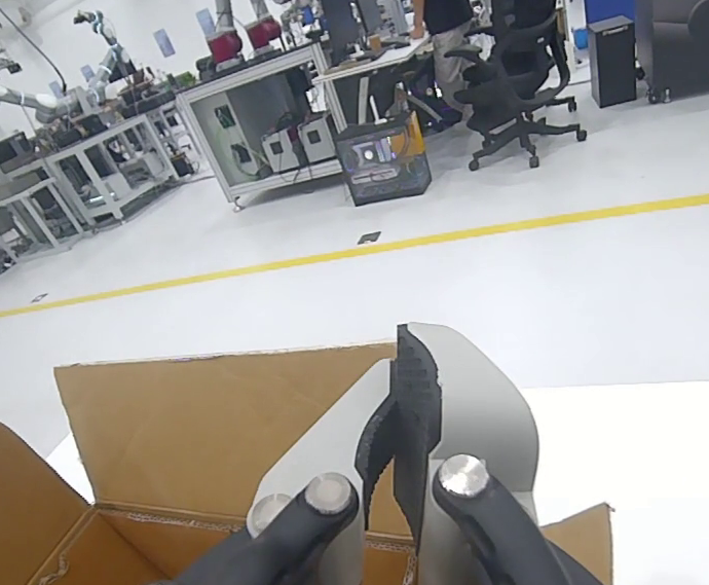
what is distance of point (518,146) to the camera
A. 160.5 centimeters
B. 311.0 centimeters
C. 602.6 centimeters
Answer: B.
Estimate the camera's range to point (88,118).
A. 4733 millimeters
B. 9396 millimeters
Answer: A.
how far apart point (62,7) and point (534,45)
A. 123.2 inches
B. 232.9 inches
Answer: B.
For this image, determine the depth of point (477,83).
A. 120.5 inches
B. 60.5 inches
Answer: A.
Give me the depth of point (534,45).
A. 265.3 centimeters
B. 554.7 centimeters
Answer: A.
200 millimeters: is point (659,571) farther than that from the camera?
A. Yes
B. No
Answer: A.
